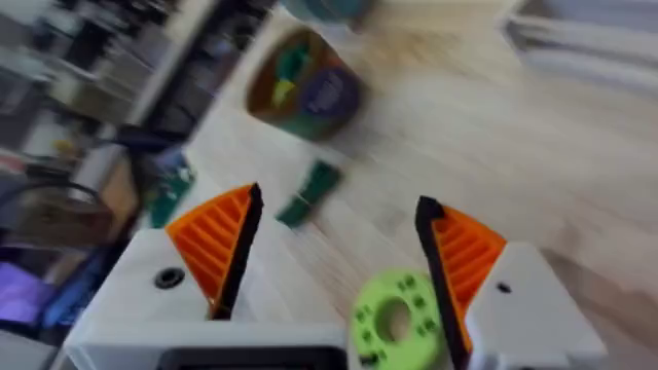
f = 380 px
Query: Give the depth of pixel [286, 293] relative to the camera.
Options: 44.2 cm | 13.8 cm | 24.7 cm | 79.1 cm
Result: 44.2 cm
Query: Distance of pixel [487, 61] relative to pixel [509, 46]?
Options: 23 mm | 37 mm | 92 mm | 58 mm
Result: 23 mm
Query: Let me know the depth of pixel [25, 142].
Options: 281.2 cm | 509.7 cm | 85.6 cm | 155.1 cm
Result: 509.7 cm
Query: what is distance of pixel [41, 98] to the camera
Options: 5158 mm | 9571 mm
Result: 5158 mm
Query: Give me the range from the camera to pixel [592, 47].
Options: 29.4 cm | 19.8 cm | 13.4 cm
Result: 29.4 cm
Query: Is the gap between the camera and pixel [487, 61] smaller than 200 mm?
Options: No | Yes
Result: No
